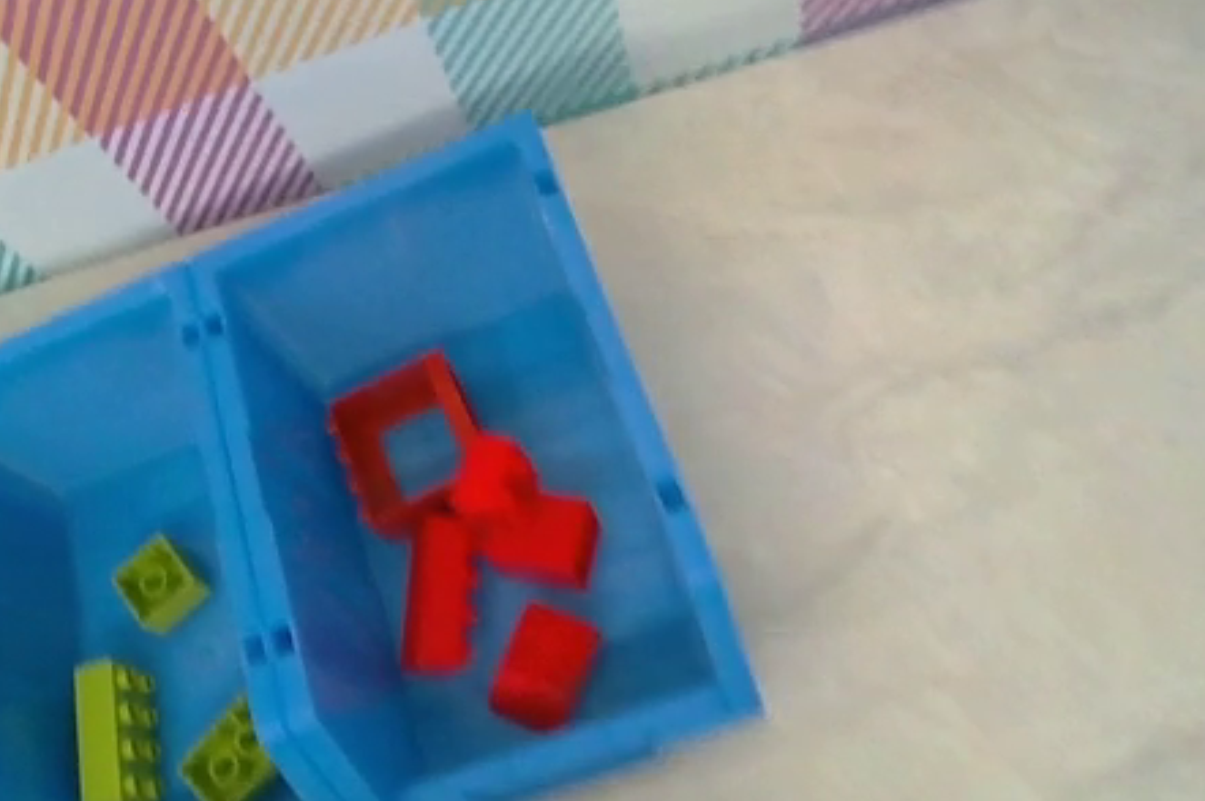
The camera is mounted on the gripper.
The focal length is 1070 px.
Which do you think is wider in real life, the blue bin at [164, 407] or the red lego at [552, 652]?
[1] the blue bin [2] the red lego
[1] the blue bin
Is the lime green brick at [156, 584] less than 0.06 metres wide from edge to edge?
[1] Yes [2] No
[1] Yes
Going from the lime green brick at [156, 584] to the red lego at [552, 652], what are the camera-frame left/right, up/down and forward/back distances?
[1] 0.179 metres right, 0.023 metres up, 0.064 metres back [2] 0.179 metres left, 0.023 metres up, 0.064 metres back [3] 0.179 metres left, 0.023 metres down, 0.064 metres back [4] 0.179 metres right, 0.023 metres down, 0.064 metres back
[4] 0.179 metres right, 0.023 metres down, 0.064 metres back
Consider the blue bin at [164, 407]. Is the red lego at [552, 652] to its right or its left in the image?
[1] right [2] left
[1] right
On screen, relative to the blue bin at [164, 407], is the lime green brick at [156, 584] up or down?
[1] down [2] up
[1] down
